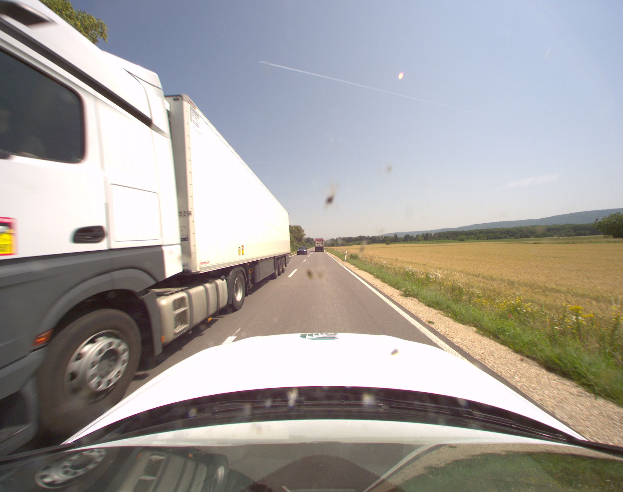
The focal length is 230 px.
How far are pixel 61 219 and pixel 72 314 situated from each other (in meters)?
0.84

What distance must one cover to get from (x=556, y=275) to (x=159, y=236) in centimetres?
1393

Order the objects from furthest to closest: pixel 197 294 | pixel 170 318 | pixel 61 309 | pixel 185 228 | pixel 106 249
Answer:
pixel 197 294
pixel 185 228
pixel 170 318
pixel 106 249
pixel 61 309

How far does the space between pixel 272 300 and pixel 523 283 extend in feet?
30.7

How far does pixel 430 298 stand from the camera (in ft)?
20.9

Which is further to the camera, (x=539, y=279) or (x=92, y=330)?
(x=539, y=279)

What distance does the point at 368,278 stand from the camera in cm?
1109

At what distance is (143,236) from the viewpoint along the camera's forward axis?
274 centimetres

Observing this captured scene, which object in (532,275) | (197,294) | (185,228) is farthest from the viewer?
(532,275)

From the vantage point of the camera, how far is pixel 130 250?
257 centimetres

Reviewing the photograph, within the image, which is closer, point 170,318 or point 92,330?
point 92,330

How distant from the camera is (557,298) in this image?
20.5 feet

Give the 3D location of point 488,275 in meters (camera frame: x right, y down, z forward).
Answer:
(7.72, 1.36, 10.44)

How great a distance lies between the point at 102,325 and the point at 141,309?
0.44 m

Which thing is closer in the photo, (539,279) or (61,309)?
(61,309)

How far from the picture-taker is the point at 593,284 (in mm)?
7553

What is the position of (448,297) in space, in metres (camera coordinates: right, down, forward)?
(4.06, 1.59, 7.16)

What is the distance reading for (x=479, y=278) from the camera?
9736mm

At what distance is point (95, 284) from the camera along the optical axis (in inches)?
85.1

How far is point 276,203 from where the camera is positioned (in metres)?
12.0

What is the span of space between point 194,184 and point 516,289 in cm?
984

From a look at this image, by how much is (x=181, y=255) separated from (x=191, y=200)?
3.09 ft

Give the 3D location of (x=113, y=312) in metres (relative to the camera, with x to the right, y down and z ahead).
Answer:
(-1.96, 0.64, 2.26)
